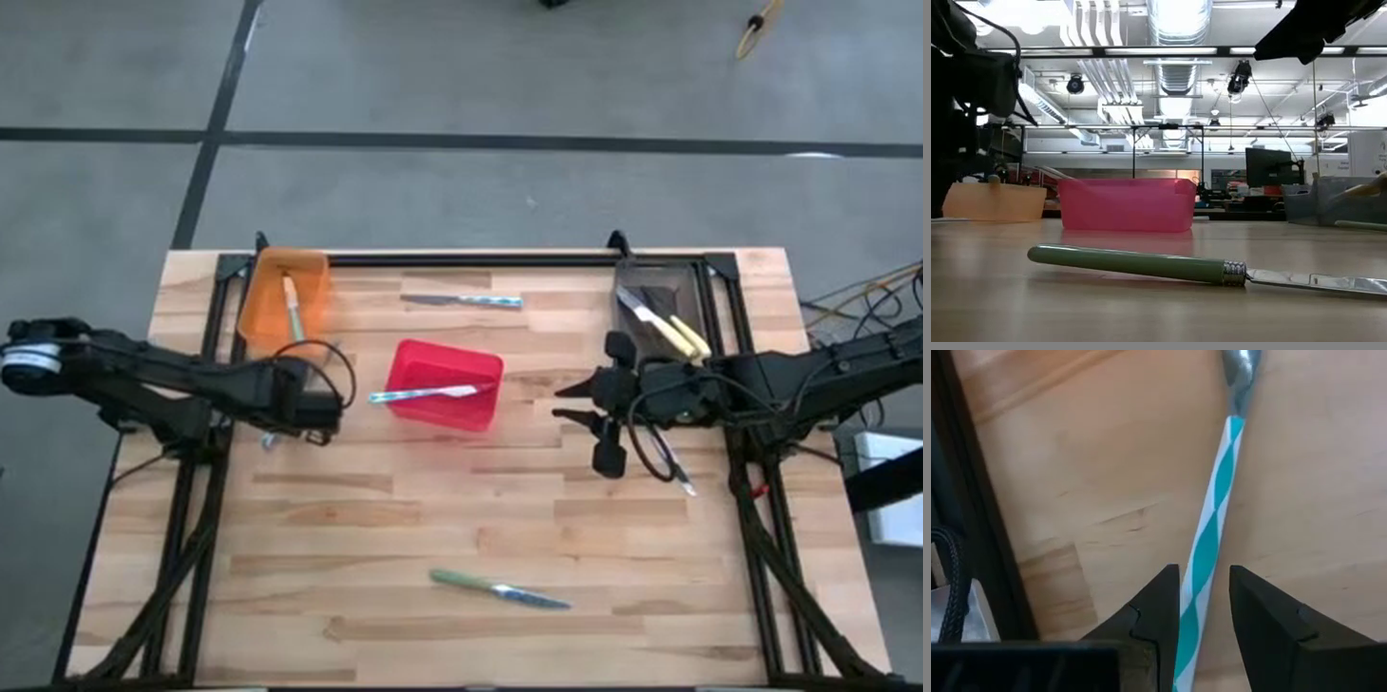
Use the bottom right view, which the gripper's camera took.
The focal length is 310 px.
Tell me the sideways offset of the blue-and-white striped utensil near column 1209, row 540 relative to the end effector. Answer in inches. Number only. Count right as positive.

0.1

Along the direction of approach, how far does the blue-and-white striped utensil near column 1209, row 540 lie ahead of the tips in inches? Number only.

0.5

